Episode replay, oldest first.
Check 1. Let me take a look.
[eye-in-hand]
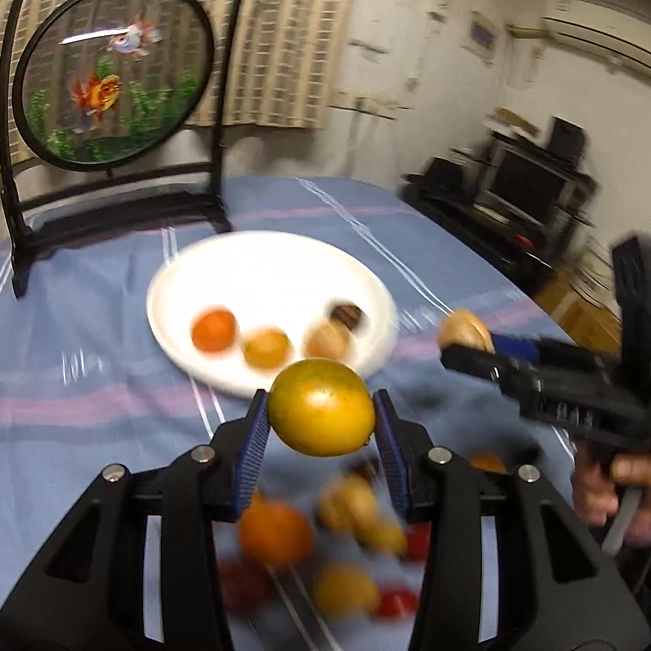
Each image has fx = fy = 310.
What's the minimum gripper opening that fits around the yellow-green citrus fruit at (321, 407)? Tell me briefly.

About 4.0 cm.

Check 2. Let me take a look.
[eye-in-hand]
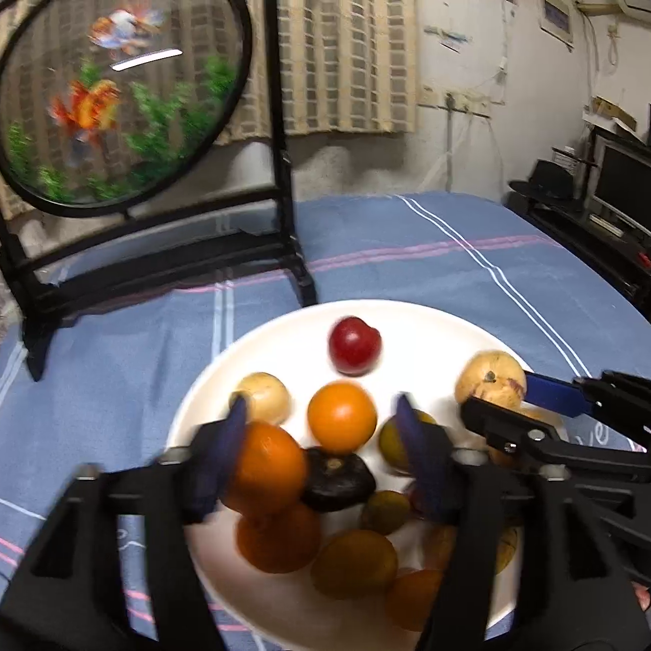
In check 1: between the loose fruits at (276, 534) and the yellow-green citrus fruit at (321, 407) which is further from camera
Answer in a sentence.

The loose fruits are the more distant one.

